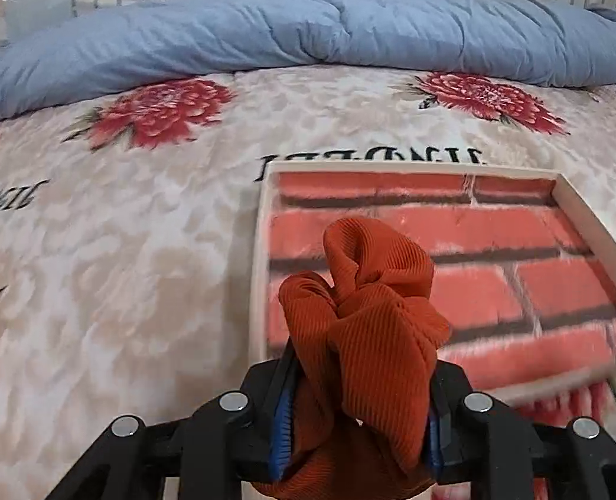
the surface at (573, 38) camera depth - 58 cm
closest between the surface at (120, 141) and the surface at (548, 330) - The surface at (548, 330)
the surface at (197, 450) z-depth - 6 cm
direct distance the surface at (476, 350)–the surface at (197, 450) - 22 cm
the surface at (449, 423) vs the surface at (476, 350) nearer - The surface at (449, 423)
